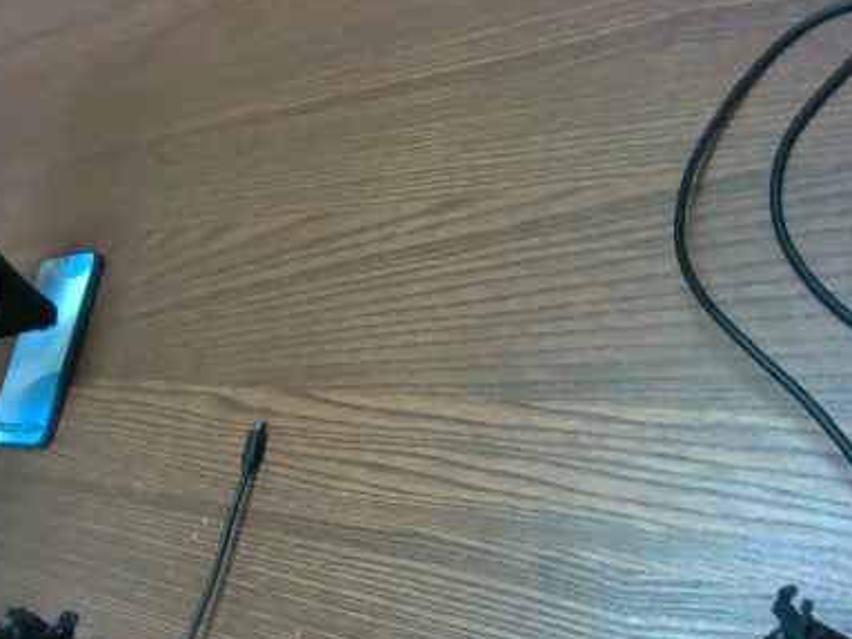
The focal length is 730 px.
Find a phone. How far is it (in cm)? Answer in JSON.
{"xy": [67, 277], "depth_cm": 56.8}
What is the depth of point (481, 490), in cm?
35.5
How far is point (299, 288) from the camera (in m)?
0.457
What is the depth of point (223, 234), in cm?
51.0
